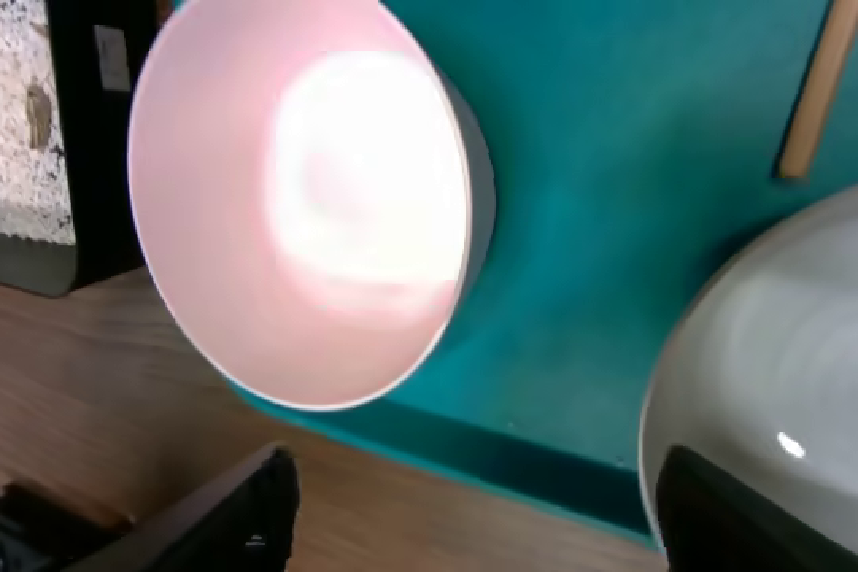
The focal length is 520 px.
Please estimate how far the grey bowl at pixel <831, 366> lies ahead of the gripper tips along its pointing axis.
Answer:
About 4.6 cm.
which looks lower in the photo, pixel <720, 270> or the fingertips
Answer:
The fingertips.
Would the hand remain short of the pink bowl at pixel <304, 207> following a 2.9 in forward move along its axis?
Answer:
Yes.
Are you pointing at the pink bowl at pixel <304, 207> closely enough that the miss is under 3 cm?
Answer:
No.
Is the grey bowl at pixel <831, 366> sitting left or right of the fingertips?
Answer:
Right.
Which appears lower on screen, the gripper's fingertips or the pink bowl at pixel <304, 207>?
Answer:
The gripper's fingertips.
